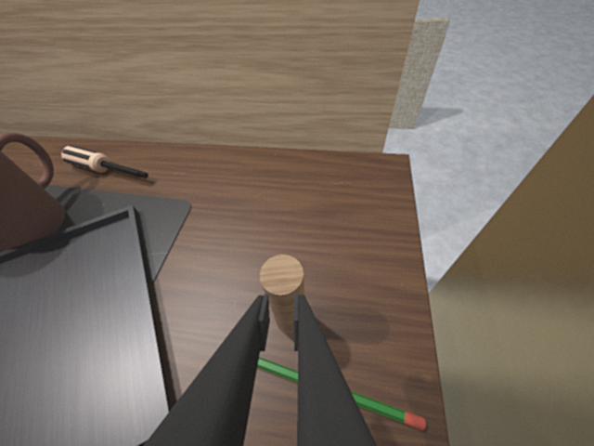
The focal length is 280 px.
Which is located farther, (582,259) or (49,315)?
(582,259)

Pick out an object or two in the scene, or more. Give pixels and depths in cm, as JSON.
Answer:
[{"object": "tray", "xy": [81, 338], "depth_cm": 24.7}, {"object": "cylinder", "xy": [282, 288], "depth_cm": 17.4}, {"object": "screwdriver", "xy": [96, 162], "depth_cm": 36.1}, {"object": "mug", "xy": [26, 198], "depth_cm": 28.8}, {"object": "pencil", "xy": [359, 398], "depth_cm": 20.8}]

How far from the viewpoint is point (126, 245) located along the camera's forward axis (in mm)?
302

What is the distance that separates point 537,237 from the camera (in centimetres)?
35.5

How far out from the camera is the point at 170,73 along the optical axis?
22.31 inches

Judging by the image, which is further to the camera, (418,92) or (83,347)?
(418,92)

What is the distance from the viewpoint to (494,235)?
17.70 inches

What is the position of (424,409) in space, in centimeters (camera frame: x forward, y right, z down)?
(20.8, 9.4, 13.7)

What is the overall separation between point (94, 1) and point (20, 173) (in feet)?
1.253

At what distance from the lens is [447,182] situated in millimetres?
1377

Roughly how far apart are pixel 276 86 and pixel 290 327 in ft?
1.590

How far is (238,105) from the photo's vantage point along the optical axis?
604 millimetres

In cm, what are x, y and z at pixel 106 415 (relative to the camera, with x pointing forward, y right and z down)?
(21.2, -14.3, 14.4)

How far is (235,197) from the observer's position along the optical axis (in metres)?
0.340

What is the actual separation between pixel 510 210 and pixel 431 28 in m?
1.184

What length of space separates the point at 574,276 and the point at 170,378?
0.406 meters

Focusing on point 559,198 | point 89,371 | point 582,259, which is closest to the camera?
point 89,371

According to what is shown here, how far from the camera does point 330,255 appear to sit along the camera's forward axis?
28.7cm
